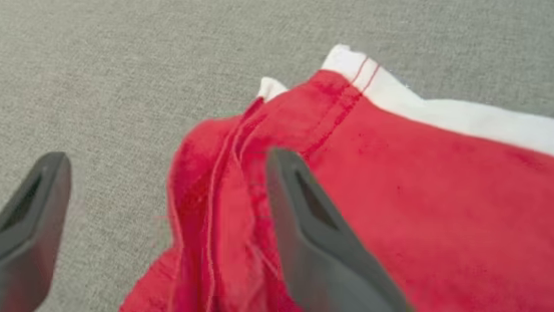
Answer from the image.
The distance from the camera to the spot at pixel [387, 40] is 27.3 cm.
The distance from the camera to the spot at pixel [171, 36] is 29.8 cm.
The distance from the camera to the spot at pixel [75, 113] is 26.1 cm.
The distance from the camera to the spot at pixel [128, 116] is 25.5 cm.
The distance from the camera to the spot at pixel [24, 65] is 29.9 cm.
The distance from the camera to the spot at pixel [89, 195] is 22.4 cm.
